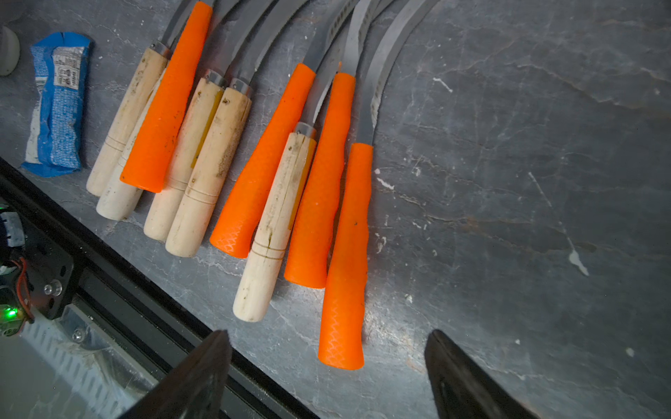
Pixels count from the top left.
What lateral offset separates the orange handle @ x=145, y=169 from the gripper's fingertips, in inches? Left by 5.3 in
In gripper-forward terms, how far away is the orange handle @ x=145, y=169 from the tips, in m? 0.100 m
